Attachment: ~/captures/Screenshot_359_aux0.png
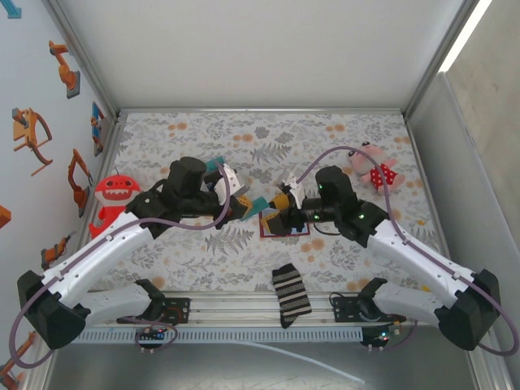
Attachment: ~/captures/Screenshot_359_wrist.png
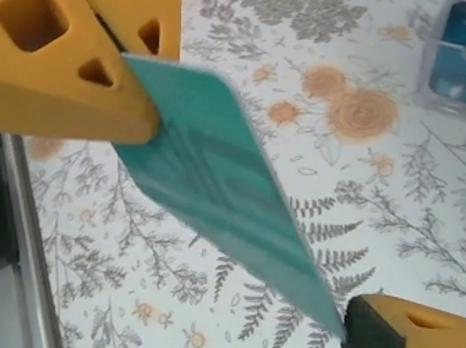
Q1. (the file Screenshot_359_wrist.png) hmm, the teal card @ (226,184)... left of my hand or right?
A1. Right

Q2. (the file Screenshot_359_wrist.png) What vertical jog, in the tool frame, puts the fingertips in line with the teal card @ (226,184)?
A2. Up: 2.0cm

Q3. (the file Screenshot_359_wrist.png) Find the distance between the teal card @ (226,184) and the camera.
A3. 9.7cm

